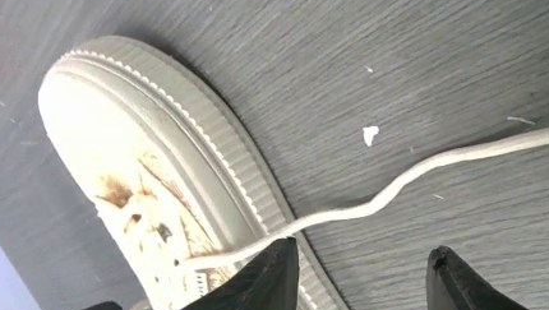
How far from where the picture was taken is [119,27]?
321mm

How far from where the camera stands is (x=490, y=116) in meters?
0.181

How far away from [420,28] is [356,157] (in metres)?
0.066

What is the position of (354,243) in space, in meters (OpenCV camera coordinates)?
(0.038, 0.041, 0.256)

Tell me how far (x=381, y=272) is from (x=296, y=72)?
98 millimetres

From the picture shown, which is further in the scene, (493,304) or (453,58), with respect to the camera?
(453,58)

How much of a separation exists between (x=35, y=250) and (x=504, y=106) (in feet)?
1.767

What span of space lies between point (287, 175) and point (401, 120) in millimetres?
78

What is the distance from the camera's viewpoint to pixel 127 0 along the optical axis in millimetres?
305

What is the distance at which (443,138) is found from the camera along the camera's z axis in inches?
7.80

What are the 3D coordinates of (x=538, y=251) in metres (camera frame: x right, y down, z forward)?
(0.096, 0.035, 0.187)

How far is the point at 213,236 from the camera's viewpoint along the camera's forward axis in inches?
10.09

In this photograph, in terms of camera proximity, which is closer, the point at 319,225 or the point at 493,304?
the point at 493,304

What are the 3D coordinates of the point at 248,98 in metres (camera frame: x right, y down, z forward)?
(-0.011, -0.026, 0.268)

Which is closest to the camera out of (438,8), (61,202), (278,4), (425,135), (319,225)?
(438,8)

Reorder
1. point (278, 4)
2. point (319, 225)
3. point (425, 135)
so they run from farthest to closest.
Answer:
point (319, 225) → point (278, 4) → point (425, 135)

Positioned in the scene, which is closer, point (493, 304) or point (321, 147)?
point (493, 304)

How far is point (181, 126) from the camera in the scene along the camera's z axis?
264 millimetres

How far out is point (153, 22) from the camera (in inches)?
11.66

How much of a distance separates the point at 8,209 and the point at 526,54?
558 mm

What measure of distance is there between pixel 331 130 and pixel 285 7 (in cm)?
5.4

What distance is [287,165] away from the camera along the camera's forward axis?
0.879 feet

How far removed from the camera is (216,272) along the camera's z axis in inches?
10.17
